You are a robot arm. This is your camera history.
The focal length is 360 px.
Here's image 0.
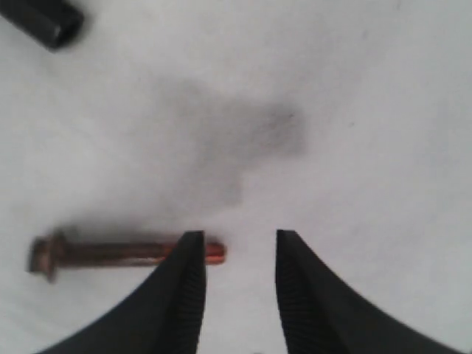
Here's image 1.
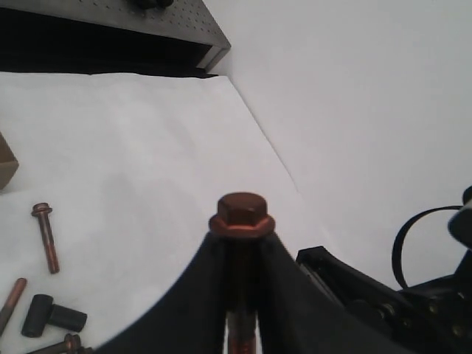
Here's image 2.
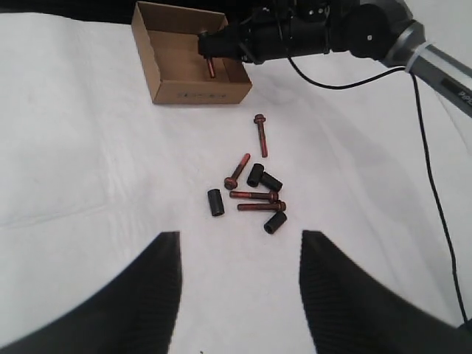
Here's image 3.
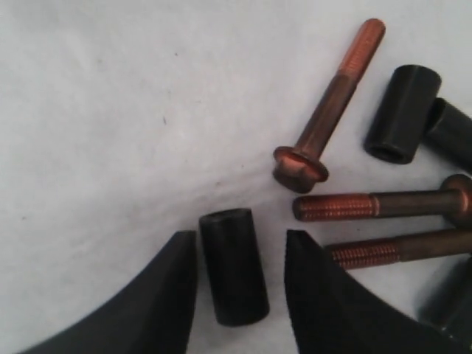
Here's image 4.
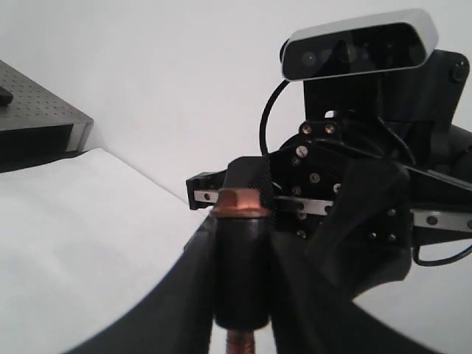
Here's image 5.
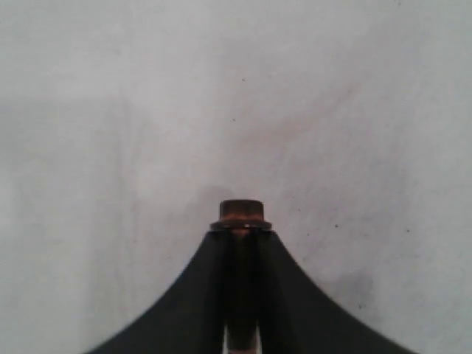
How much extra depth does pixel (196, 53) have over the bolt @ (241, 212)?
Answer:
3.6 centimetres
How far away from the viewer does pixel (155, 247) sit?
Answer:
14.0 centimetres
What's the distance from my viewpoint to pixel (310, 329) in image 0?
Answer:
7.6 centimetres
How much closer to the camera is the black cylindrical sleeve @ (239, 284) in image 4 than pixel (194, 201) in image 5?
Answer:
3.8 centimetres
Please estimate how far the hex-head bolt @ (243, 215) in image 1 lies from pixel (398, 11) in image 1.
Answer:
61.9 centimetres
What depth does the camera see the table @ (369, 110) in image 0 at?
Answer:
16.5 centimetres
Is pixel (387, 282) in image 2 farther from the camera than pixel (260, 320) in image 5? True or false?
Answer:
true
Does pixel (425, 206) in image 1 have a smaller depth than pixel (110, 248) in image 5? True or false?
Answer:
false
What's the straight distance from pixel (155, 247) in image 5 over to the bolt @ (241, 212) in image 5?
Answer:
4.7 centimetres
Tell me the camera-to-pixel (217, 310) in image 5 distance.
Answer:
8.1 centimetres
